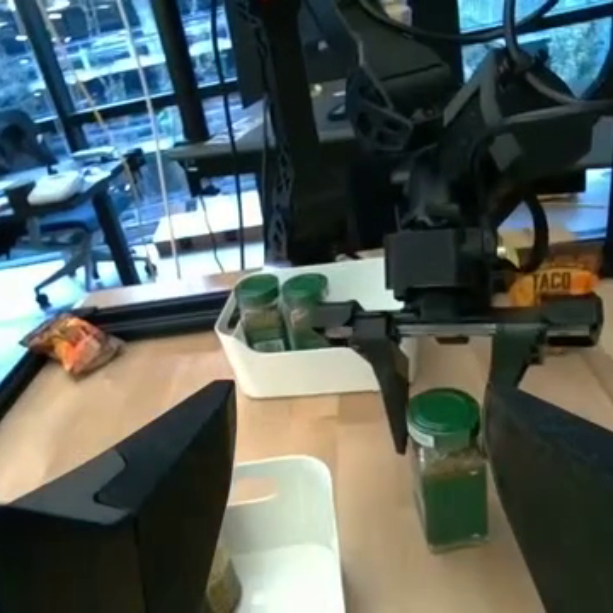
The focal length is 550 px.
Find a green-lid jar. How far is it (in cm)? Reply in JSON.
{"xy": [303, 290], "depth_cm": 52.1}
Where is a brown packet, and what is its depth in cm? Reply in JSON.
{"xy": [70, 339], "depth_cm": 69.6}
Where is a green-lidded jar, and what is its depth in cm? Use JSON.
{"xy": [445, 409], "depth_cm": 34.0}
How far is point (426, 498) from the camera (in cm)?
35.3
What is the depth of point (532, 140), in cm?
30.2
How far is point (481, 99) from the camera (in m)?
0.311
